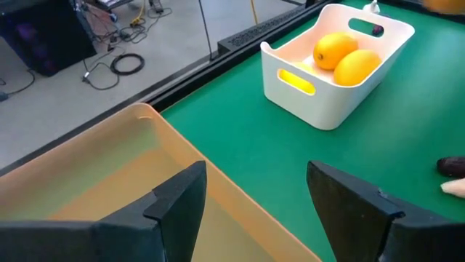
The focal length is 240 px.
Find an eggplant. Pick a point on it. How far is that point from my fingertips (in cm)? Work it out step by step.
Where the fingertips would meet: at (256, 174), depth ≈ 11.0 cm
Eggplant: at (451, 164), depth ≈ 25.8 cm
Forward = object depth - fingertip depth = 25.8 - 11.0 = 14.8 cm
Right of the fingertips ≈ 23.0 cm
Down from the fingertips ≈ 1.6 cm
Total distance = √(forward² + right² + down²) = √(14.8² + 23.0² + 1.6²) = 27.4 cm
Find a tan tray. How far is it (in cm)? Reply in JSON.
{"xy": [99, 171], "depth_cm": 27.0}
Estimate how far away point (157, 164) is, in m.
0.289
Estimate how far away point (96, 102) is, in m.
1.680
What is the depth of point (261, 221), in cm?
19.5
